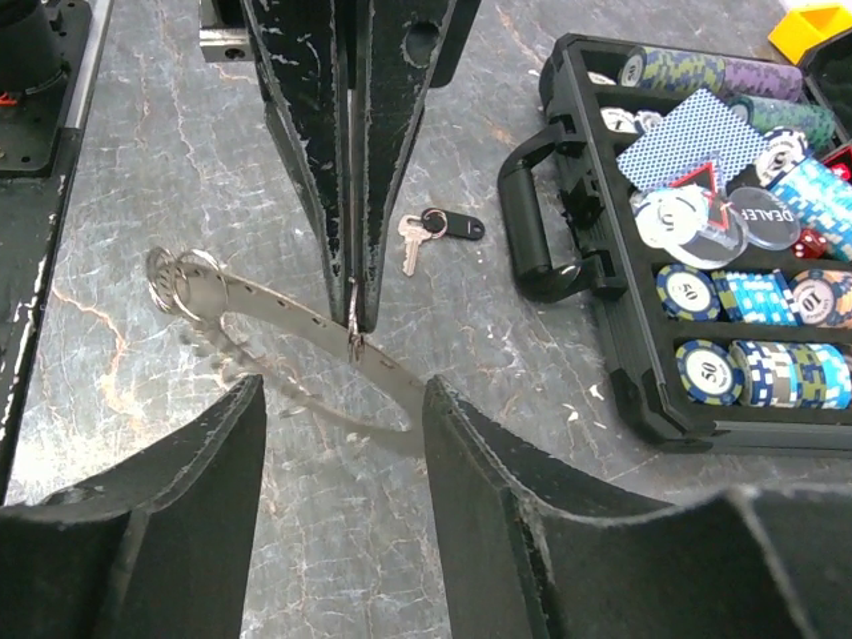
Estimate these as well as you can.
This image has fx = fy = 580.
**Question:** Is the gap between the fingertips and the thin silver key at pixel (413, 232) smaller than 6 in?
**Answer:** No.

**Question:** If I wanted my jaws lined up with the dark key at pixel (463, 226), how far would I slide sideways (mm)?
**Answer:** Best guess: 85 mm right.

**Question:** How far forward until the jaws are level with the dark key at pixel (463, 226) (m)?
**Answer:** 0.239 m forward.

